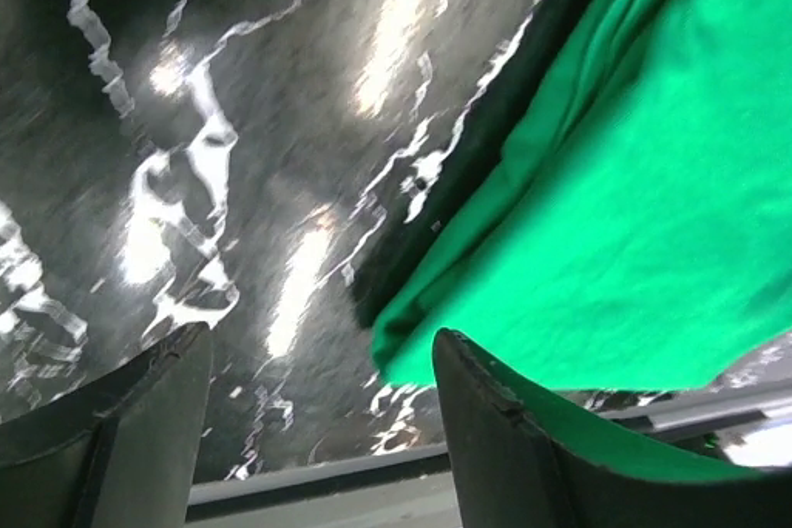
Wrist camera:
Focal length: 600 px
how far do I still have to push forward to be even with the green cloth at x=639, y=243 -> approximately 54 millimetres
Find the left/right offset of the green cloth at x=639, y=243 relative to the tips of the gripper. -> right: 105 millimetres
